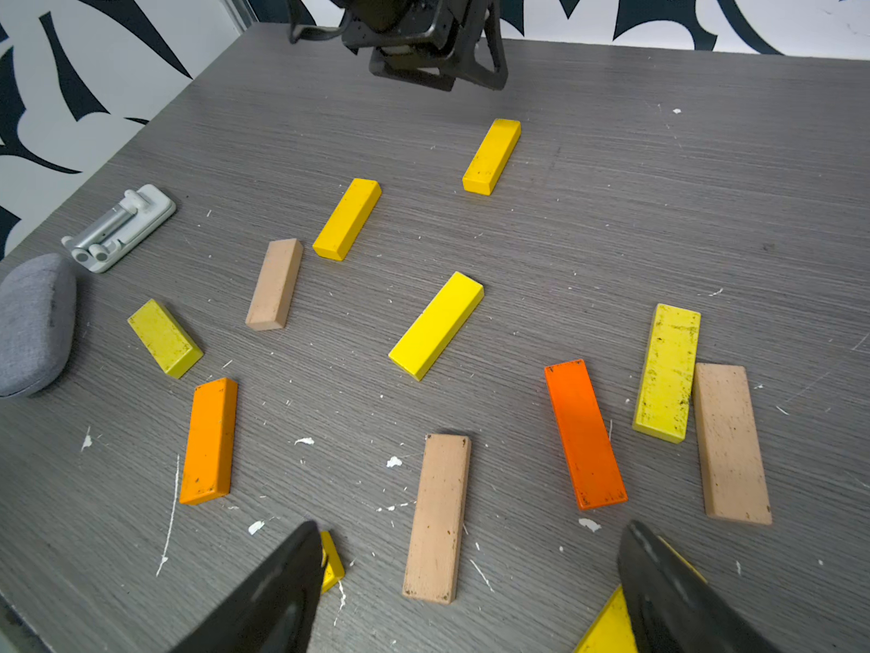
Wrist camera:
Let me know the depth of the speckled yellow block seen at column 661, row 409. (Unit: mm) 234
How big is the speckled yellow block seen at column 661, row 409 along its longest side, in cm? 8.8
